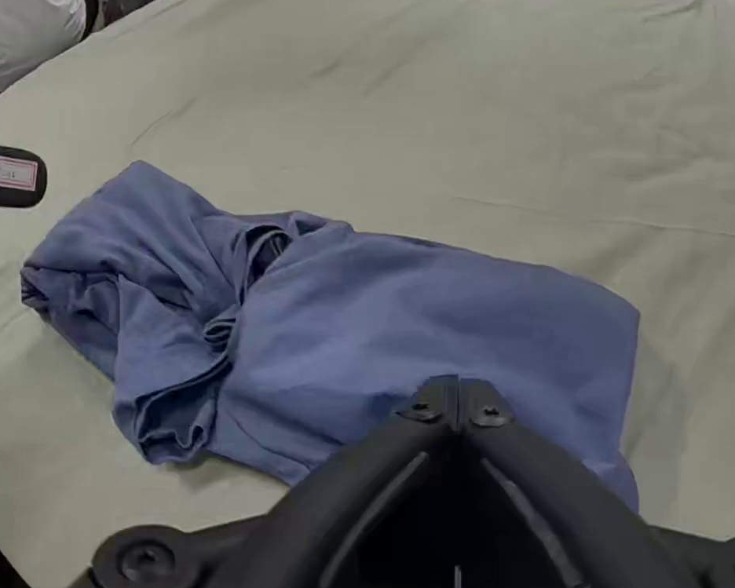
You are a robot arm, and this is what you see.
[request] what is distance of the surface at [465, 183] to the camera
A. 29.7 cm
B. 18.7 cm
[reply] A
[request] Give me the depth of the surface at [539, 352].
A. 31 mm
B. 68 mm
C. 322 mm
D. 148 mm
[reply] D
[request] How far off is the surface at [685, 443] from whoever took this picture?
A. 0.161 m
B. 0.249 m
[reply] A
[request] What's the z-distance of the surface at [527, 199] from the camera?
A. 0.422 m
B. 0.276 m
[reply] B
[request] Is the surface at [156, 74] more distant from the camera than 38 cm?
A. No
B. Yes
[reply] B
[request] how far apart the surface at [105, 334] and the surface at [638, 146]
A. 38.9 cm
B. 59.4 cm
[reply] A
